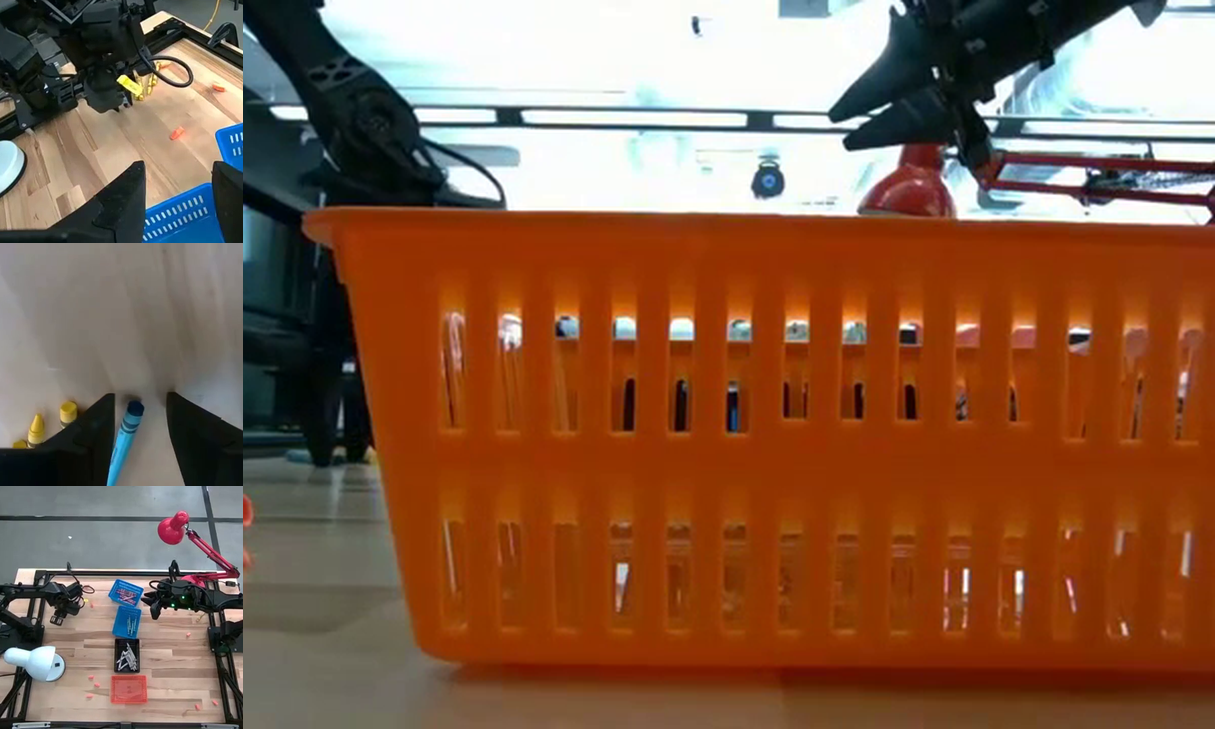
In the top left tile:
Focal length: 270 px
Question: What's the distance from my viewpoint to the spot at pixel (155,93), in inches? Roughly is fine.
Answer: 22in

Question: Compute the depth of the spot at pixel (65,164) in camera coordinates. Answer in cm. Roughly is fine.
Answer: 51cm

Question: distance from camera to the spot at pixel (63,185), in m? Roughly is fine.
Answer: 0.48m

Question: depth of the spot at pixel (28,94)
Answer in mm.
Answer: 590mm

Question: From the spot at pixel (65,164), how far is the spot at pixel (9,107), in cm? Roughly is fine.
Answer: 29cm

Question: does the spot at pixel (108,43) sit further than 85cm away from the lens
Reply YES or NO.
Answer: NO

